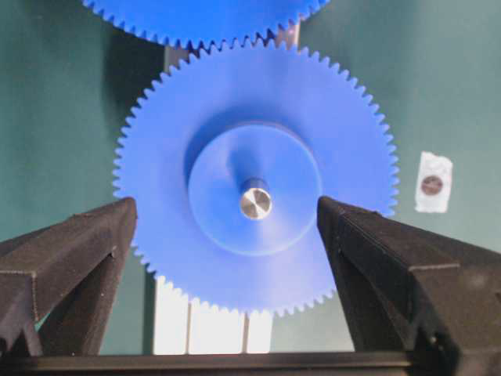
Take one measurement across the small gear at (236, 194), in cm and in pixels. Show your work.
Real size ≈ 12.1 cm
Edges: (171, 281), (334, 64)
Size in pixels = √((334 - 171)² + (281 - 64)²) = 271 px
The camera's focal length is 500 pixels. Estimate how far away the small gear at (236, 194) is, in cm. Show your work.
Depth = focal length × real size / size in pixels = 500 × 12.1 / 271 = 22.3 cm
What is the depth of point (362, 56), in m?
0.260
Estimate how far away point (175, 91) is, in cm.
21.0
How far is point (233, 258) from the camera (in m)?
0.225
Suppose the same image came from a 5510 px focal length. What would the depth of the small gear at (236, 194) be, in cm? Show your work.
Depth = focal length × real size / size in pixels = 5510 × 12.1 / 271 = 246.0 cm
